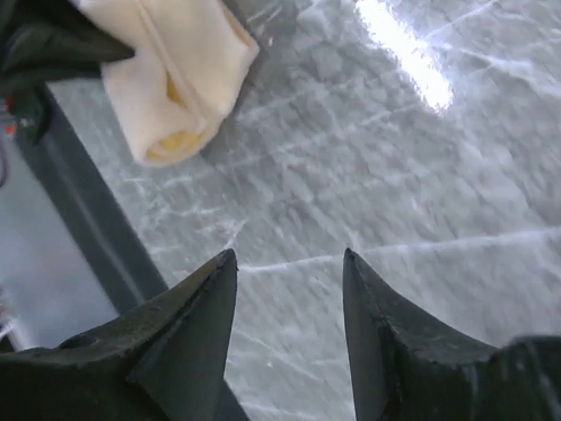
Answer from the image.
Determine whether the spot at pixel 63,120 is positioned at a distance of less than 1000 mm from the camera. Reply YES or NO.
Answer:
YES.
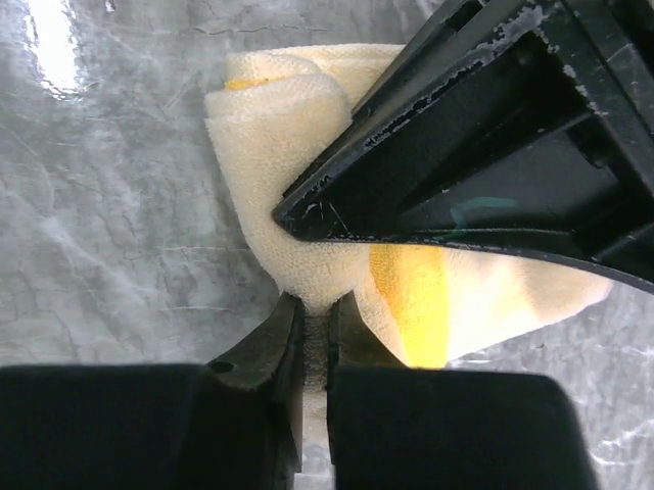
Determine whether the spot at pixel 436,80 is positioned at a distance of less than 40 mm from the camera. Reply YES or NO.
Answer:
NO.
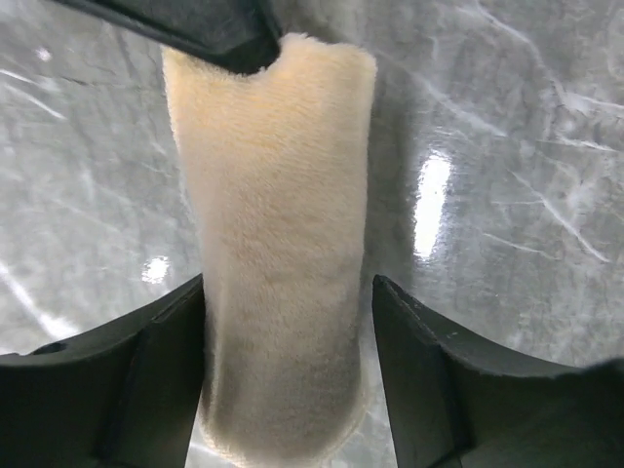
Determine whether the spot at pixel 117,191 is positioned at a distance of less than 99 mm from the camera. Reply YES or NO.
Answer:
NO.
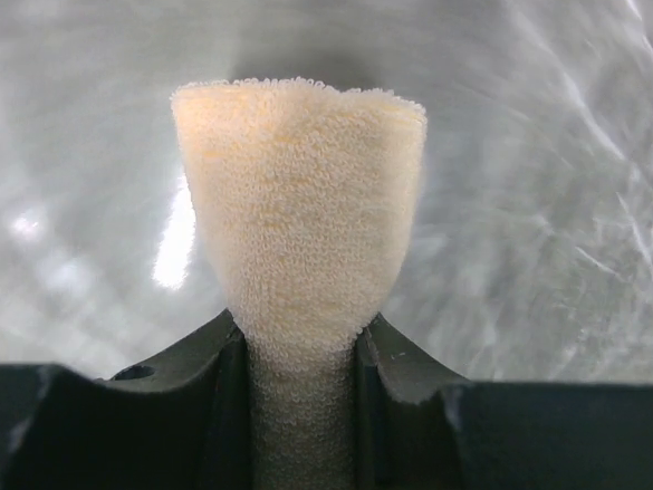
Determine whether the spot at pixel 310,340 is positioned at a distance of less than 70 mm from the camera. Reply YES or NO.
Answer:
NO.
